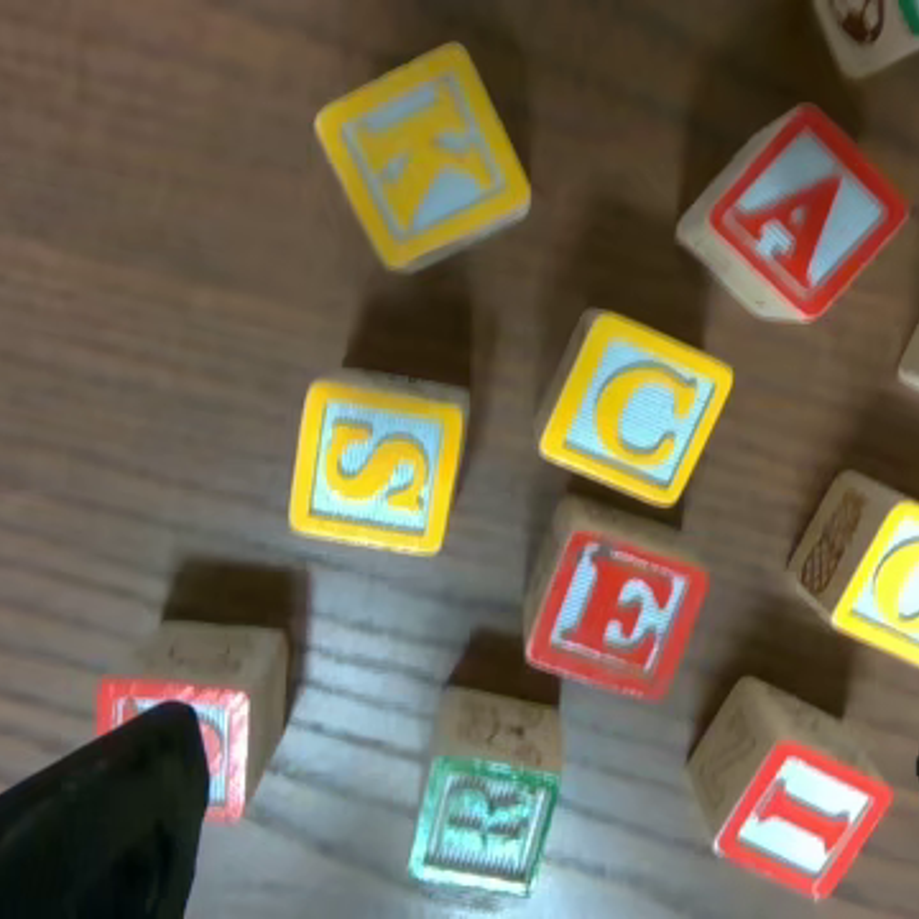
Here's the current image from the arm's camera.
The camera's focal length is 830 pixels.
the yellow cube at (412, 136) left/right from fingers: 25mm left
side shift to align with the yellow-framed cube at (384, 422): 32mm left
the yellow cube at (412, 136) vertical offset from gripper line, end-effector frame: 59mm up
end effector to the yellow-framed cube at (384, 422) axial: 73mm
